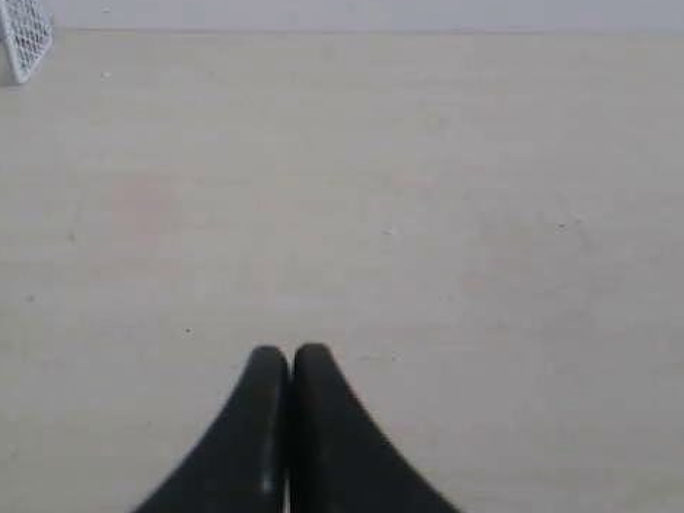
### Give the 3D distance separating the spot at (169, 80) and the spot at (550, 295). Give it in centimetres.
34.9 cm

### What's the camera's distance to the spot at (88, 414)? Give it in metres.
0.321 m

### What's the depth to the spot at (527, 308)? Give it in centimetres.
38.8 cm

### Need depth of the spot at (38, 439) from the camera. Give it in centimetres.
31.0 cm

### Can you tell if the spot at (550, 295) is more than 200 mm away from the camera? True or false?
true

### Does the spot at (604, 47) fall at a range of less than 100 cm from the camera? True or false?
true

